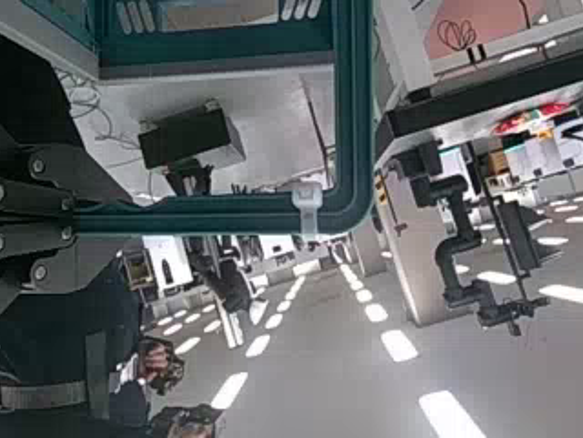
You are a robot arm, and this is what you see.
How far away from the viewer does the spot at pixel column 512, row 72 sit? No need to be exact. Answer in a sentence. The spot at pixel column 512, row 72 is at a depth of 1.28 m.
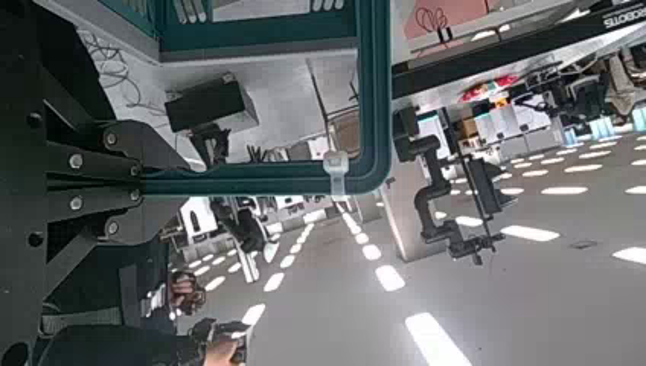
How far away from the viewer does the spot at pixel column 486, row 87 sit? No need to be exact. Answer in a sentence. The spot at pixel column 486, row 87 is at a depth of 1.59 m.
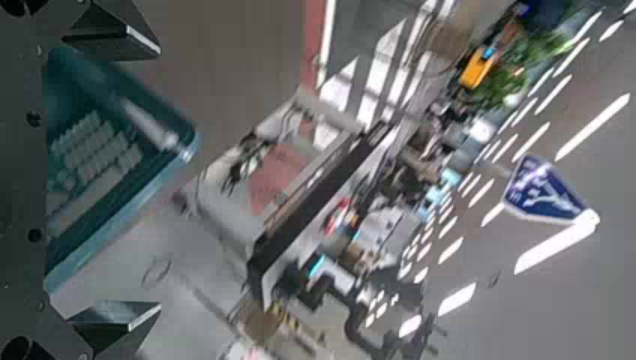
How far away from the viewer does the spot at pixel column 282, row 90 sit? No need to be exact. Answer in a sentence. The spot at pixel column 282, row 90 is at a depth of 0.78 m.
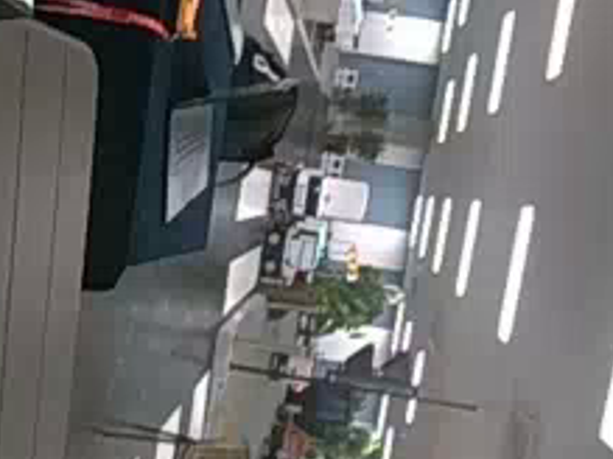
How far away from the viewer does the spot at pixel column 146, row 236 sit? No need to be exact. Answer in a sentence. The spot at pixel column 146, row 236 is at a depth of 1.12 m.
